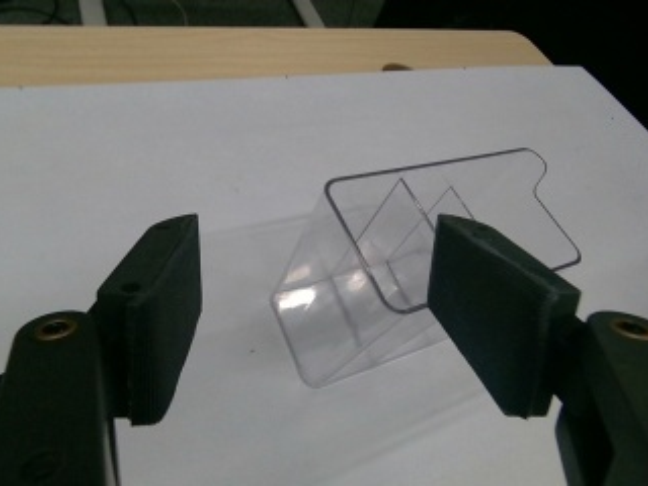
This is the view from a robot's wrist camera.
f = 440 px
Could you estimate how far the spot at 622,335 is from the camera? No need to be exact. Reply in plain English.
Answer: 71 mm.
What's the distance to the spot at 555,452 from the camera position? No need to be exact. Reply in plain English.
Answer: The depth is 262 mm.
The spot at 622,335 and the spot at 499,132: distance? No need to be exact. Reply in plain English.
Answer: Estimated: 387 mm.
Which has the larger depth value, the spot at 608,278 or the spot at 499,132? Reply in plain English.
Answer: The spot at 499,132, by depth.
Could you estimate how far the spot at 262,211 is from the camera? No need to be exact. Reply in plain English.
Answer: Its depth is about 289 mm.
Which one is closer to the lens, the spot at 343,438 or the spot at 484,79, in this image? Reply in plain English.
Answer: The spot at 343,438 is the nearer one.
